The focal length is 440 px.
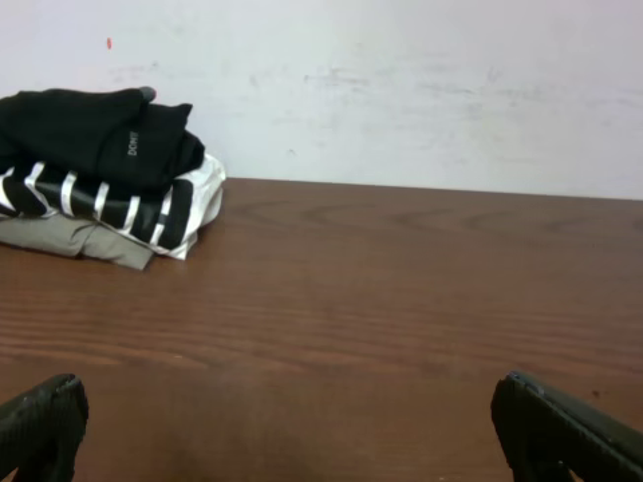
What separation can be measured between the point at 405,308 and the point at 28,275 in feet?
1.126

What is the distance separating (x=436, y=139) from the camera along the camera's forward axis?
61.2 centimetres

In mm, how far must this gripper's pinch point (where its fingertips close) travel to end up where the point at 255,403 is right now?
214

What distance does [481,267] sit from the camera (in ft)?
1.562

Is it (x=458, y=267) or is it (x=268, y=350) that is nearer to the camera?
(x=268, y=350)

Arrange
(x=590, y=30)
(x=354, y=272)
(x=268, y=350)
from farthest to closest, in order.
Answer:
(x=590, y=30)
(x=354, y=272)
(x=268, y=350)

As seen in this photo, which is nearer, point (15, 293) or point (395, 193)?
point (15, 293)

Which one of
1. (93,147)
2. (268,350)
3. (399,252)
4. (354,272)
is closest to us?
(268,350)

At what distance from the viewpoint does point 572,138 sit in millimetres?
631

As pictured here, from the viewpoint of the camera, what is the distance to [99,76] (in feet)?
1.723

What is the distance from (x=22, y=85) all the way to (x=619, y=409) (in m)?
0.700

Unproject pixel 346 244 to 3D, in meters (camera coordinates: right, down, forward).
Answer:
(0.026, 0.004, 0.487)

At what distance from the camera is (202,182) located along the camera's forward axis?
45.4 cm

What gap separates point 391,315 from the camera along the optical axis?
1.276 ft

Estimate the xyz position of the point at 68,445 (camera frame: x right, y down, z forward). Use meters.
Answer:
(-0.052, 0.042, 0.085)

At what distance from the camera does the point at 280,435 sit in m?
0.273

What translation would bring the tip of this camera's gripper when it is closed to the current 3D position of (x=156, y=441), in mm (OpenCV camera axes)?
(-94, 88, 163)

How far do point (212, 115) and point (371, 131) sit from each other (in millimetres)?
214

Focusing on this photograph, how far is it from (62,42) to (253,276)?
380mm

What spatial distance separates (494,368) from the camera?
34.7cm

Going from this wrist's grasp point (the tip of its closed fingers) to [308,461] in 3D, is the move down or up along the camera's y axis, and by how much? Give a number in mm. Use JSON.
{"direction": "down", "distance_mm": 99}

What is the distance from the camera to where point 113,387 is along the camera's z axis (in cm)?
28.7

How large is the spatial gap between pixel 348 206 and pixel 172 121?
0.793 feet

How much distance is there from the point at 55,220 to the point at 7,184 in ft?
0.157

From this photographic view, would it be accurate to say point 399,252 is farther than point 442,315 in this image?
Yes

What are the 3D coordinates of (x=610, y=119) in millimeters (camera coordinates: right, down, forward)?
(396, -167, 621)

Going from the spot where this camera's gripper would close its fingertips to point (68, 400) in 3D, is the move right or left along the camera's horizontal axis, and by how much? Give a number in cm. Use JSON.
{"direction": "left", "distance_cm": 4.4}
